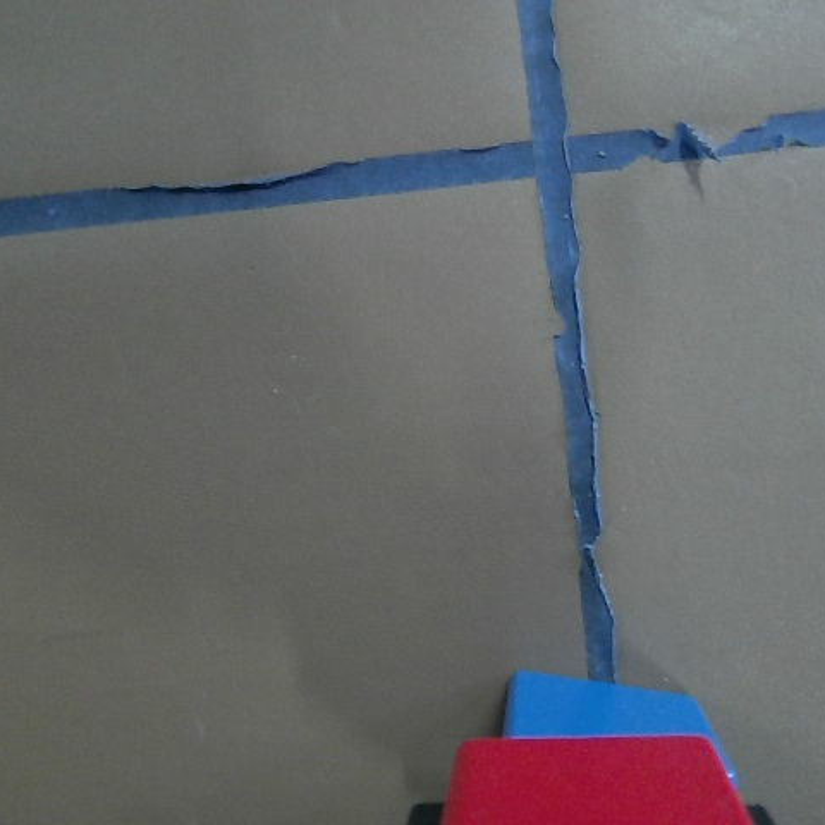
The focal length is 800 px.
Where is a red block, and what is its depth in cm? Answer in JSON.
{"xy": [607, 781], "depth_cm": 14.1}
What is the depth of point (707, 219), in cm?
21.4
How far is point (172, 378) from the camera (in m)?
0.21
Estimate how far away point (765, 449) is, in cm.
21.4
